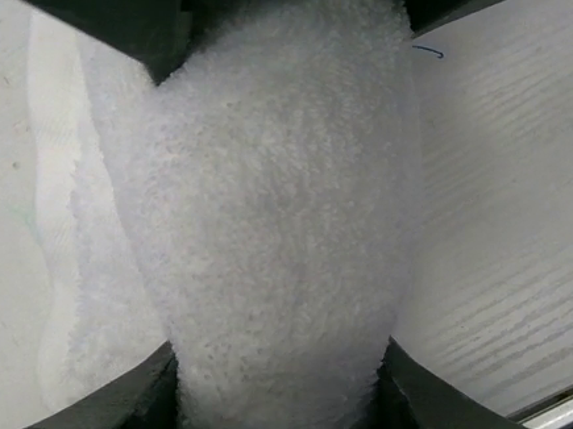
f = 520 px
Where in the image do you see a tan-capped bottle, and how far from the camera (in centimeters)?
No tan-capped bottle in view.
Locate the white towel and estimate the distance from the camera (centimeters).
[282, 229], 10.1 centimetres
